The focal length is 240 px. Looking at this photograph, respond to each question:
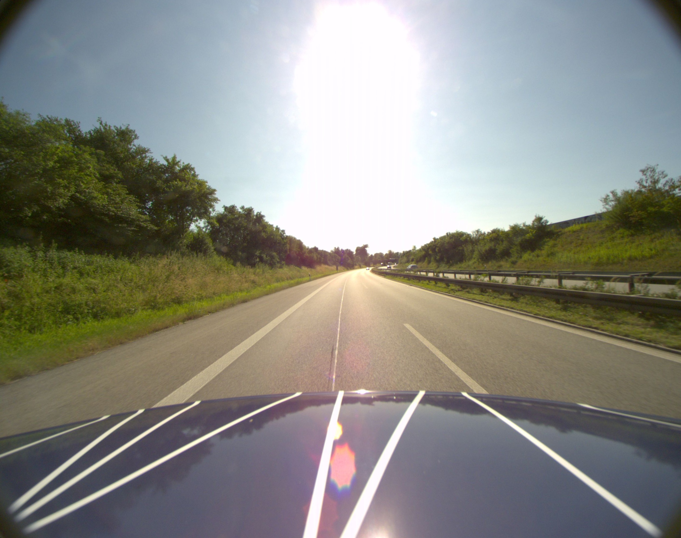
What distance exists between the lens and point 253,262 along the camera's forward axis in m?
29.2

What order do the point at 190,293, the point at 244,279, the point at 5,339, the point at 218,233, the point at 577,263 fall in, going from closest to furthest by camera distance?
the point at 5,339, the point at 190,293, the point at 244,279, the point at 577,263, the point at 218,233

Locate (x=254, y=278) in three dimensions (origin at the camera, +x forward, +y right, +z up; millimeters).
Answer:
(22365, -8201, -641)

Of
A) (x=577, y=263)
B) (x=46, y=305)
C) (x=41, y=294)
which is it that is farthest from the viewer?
(x=577, y=263)

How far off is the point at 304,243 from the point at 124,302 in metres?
55.0

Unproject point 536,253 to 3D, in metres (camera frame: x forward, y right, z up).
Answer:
(31.51, 25.69, 2.46)

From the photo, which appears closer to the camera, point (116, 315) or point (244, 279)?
point (116, 315)

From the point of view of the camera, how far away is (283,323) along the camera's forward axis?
292 inches

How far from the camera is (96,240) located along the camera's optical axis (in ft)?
39.7

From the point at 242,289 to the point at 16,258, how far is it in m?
11.2

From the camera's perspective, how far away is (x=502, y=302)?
30.0 ft

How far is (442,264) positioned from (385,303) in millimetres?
55025

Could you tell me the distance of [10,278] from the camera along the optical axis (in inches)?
288

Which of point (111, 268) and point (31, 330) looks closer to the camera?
point (31, 330)

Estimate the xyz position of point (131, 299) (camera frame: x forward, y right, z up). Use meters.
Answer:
(9.93, -8.74, -1.16)

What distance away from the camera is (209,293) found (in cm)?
1454

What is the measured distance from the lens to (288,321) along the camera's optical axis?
7.67 metres

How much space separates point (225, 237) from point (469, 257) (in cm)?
4521

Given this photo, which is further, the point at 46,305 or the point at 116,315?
the point at 116,315

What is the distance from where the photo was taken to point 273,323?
24.7 feet

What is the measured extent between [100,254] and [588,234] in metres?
43.8

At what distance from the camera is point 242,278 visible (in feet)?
65.5

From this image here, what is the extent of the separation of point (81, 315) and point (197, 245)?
15.4 metres
